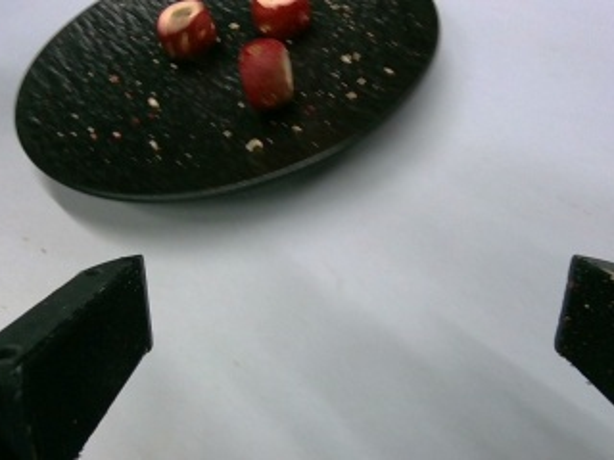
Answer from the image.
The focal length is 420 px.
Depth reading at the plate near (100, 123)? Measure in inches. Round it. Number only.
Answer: 8
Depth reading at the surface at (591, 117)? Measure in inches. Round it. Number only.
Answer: 7
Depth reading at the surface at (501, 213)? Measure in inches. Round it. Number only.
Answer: 6
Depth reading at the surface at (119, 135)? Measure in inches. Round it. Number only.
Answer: 8
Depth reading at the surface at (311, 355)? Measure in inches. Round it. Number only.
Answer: 5
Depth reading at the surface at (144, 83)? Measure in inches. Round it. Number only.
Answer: 9
